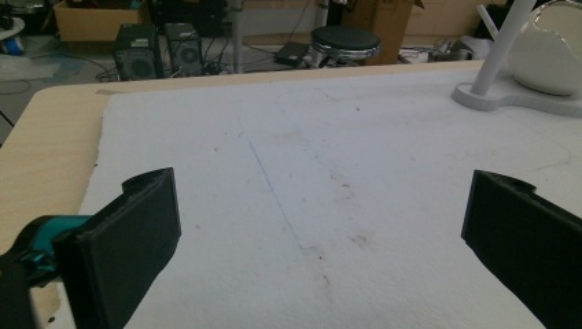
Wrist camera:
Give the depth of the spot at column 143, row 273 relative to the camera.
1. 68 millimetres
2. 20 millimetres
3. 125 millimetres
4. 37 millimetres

1.

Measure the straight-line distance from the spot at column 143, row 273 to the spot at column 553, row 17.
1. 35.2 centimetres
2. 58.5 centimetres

2.

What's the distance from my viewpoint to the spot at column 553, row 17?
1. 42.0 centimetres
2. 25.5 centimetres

1.

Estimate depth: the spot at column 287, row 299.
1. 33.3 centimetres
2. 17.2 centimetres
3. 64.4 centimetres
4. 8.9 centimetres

2.

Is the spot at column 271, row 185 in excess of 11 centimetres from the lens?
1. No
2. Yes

2.

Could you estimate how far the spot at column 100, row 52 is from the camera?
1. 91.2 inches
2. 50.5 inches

1.

